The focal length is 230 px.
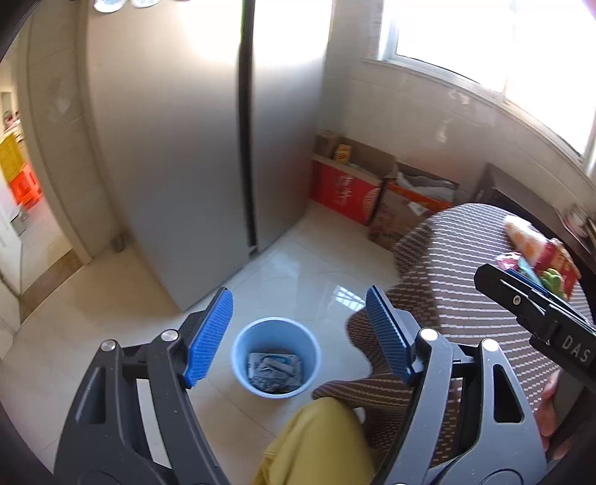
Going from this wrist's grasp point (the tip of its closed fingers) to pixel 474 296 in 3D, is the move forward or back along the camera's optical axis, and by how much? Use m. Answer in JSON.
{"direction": "forward", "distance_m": 0.094}

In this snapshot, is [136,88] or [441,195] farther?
[441,195]

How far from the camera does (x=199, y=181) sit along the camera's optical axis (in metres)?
0.646

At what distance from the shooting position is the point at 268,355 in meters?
0.736

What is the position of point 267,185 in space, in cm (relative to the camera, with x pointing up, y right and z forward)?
(20.1, -13.8, 96.0)

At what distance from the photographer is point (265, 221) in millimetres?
1075

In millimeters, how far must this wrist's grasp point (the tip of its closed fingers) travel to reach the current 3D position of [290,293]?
946

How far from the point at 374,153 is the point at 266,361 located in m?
1.300

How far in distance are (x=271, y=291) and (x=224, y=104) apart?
79.9 centimetres

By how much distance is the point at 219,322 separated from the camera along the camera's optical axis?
9.8 cm

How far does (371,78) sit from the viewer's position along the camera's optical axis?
1.103 m

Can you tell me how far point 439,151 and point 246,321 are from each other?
135.2 centimetres

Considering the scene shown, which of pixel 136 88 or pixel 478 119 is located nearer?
pixel 136 88

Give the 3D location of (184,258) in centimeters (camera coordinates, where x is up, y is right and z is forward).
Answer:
(-8.8, -40.4, 74.1)

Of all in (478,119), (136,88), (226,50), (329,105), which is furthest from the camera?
(329,105)

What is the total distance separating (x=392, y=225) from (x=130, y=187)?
119.9cm

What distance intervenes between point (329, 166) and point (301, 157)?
0.297 metres

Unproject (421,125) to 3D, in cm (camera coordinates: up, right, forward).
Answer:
(62.2, 69.9, 109.2)

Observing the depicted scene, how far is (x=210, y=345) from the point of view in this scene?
0.084 metres

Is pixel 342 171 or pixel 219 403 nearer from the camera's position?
pixel 219 403

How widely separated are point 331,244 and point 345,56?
1.167 m

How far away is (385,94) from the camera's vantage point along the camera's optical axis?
1.116 m

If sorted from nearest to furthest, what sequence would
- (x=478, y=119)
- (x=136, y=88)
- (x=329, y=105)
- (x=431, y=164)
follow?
(x=136, y=88), (x=478, y=119), (x=431, y=164), (x=329, y=105)

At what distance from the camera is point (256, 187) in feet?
2.948

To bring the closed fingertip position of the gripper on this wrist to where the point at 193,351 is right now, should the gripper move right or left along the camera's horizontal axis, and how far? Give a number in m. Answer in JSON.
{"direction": "left", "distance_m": 0.038}

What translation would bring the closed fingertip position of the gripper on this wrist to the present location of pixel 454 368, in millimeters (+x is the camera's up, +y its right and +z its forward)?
(-14, 57, -71)

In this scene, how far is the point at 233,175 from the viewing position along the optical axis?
76.0cm
